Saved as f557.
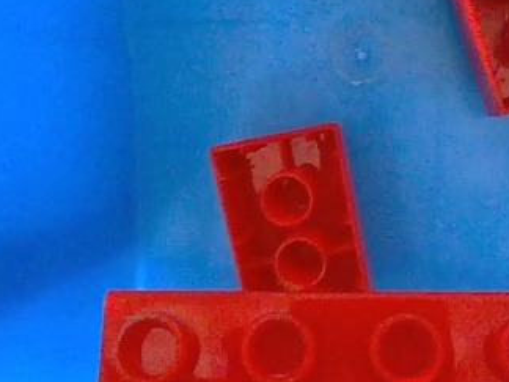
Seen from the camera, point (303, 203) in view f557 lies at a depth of 157 millimetres.
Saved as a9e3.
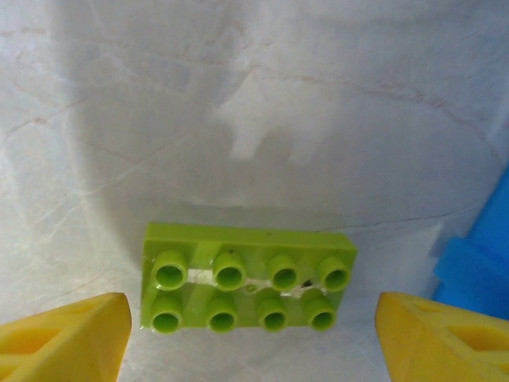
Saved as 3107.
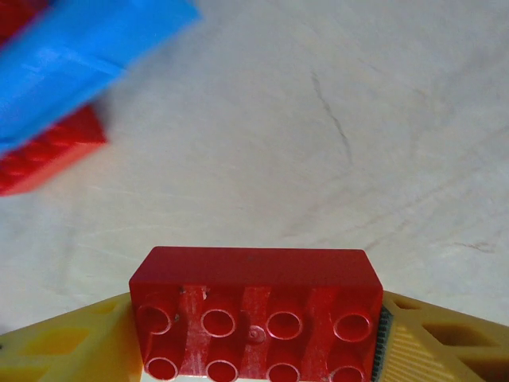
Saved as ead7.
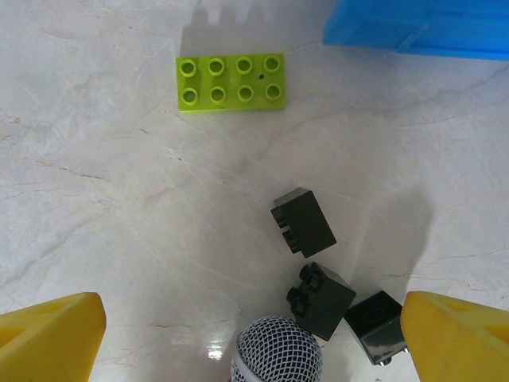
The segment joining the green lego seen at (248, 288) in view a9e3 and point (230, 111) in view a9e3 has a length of 50 millimetres.
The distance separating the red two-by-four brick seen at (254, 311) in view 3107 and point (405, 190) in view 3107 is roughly 103 millimetres.
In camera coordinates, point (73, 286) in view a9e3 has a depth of 94 millimetres.
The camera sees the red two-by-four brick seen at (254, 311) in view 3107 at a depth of 77 millimetres.
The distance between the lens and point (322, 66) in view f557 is 170 millimetres.
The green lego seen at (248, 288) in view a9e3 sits 91 millimetres from the camera.
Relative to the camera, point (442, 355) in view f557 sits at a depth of 75 millimetres.
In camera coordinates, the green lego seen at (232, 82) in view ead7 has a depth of 181 millimetres.
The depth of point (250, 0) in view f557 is 172 millimetres.
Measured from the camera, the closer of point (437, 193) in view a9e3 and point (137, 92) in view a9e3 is point (137, 92) in view a9e3.
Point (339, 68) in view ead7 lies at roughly 192 millimetres from the camera.
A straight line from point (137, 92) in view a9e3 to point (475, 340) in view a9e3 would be 98 millimetres long.
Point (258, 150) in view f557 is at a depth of 159 millimetres.
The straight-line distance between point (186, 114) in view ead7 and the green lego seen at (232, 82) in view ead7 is 34 millimetres.
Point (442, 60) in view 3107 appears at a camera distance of 130 millimetres.
